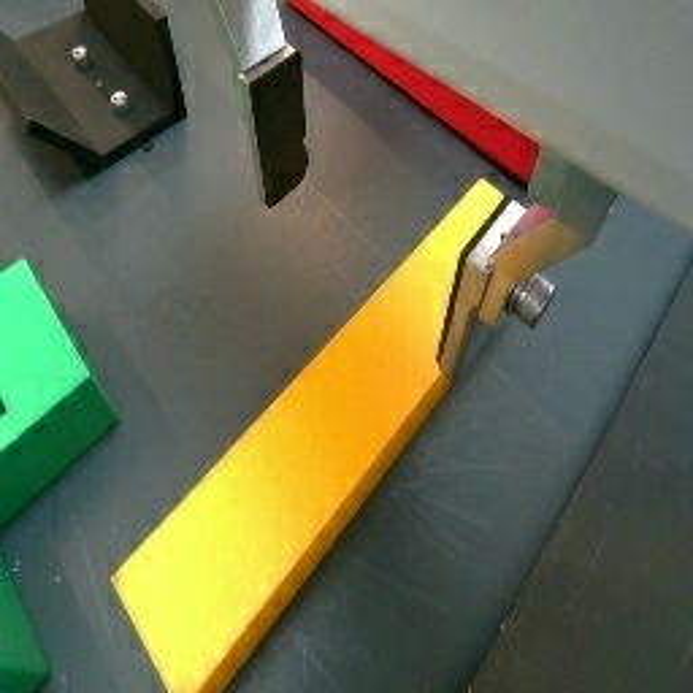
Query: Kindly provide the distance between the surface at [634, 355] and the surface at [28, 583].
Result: 28.0 cm
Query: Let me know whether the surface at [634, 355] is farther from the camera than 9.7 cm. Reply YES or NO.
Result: YES
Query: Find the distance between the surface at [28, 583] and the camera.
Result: 15.8 cm
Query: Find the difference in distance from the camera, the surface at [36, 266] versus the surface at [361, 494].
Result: 6.9 cm
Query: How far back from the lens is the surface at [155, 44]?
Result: 24.3 cm
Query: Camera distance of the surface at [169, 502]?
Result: 17.3 cm
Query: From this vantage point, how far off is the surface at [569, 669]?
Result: 13.0 cm
